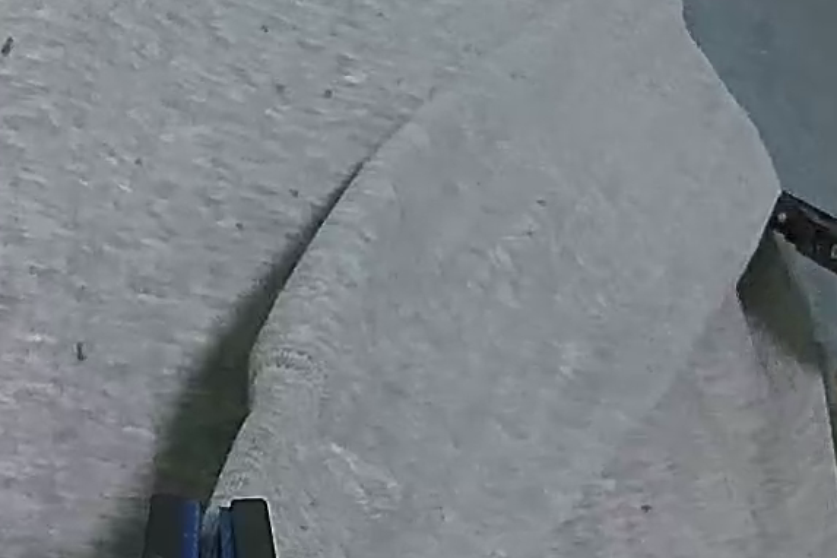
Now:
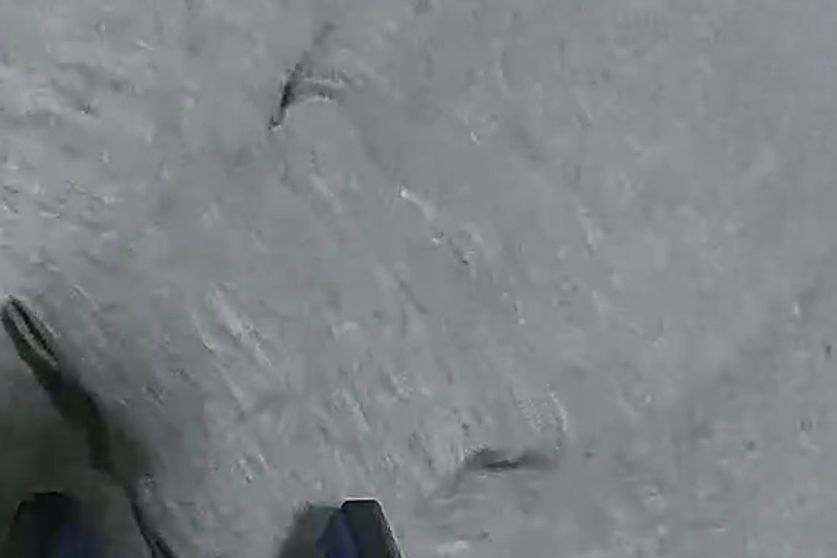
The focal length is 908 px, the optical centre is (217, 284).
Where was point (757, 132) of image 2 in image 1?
[560, 346]
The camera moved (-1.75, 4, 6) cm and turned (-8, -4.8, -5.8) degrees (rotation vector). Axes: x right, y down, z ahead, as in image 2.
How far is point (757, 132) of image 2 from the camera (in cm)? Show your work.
Same point in image 1: (560, 346)
Lens distortion: too large to triangulate
Depth by eye ≈ 24.0 cm
